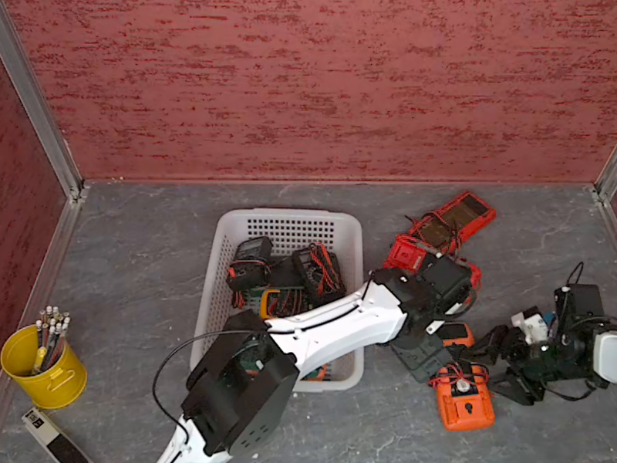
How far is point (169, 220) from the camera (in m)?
1.173
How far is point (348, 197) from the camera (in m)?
1.219
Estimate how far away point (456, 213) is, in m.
1.133
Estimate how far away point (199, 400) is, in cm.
58.6
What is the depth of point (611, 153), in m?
1.207
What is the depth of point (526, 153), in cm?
120.5
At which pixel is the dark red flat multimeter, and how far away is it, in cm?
(455, 221), 112.8 cm
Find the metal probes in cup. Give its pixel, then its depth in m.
(52, 323), 0.809 m
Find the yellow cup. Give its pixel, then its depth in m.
(59, 386), 0.858 m
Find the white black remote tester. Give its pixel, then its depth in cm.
(49, 437), 83.1 cm
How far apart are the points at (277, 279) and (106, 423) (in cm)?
36.6
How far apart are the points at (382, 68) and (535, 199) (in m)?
0.459
